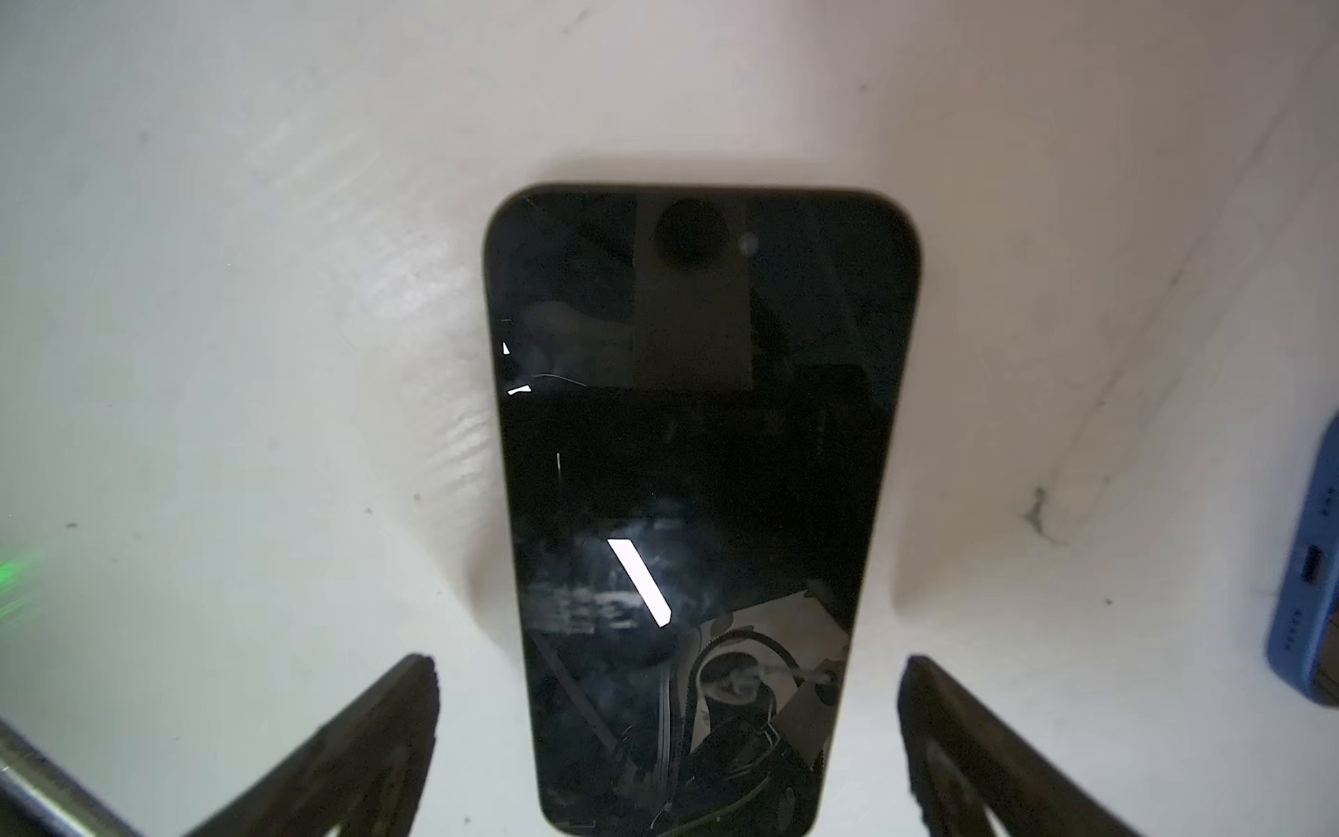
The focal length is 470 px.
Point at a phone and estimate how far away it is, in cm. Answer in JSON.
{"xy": [699, 321], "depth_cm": 8.1}
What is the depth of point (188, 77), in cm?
7.5
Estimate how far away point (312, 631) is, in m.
0.111
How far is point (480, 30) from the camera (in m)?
0.072
